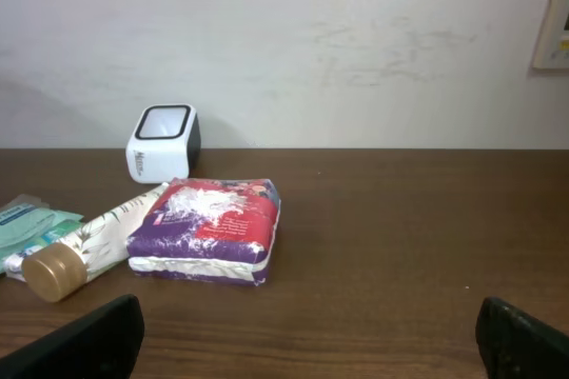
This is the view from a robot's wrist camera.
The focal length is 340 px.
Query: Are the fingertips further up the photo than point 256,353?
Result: Yes.
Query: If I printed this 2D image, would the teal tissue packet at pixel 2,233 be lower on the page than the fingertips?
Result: No.
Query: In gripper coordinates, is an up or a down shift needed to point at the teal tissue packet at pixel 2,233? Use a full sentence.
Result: In the tool frame, pointing straight at the teal tissue packet at pixel 2,233 requires the gripper to move down.
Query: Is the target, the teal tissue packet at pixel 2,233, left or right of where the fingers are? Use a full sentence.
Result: To bring the tool in line with the teal tissue packet at pixel 2,233, nudge it left.
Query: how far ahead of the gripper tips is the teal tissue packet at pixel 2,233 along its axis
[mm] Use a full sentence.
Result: The fingertips would come level with the teal tissue packet at pixel 2,233 after a forward move of 216mm.
